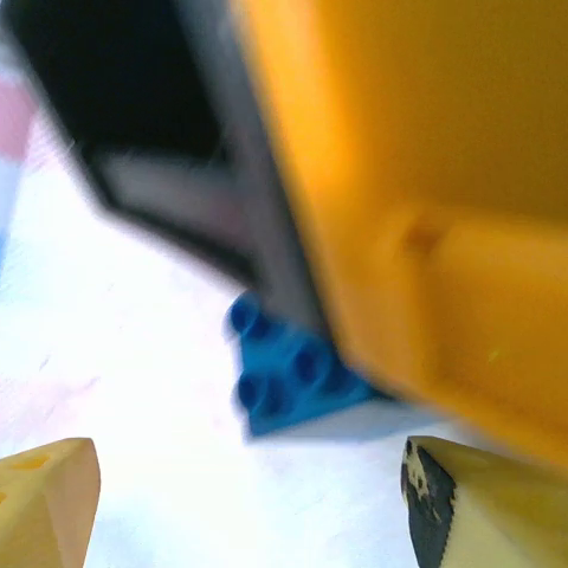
In the gripper's own coordinates, how far up or down is the blue lego at 292,381 from its approach axis (centimetres)? Digits only. Count down as positive. -1.8
